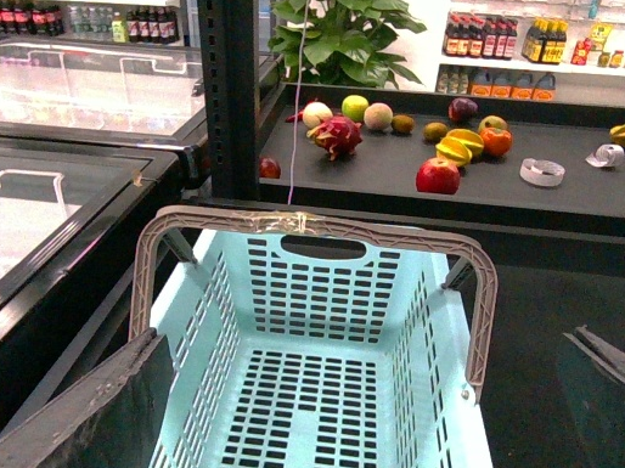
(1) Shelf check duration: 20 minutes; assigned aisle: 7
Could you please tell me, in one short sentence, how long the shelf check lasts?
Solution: The shelf check lasts 20 minutes.
(2) Which of the surface at (x=362, y=435) or the handle @ (x=315, y=224) is the shorter distance from the camera? Reply in plain English.
Solution: Going with the handle @ (x=315, y=224).
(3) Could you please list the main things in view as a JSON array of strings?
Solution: ["basket", "handle", "fruit", "roll of tape", "leafy plant", "bottles", "black counter", "gripper jaws"]
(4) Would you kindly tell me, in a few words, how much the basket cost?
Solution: Can't tell from the photo.
(5) how far away is the basket @ (x=327, y=294) from the camera in this shot
I need it in metres. Reply in plain English.
Solution: Close to 0.656 m.
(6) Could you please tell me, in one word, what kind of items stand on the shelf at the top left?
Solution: Bottles
(7) Is the surface at (x=221, y=58) nearer to the point the photo was taken from than the surface at (x=455, y=282)? (Y/N)
Solution: N.
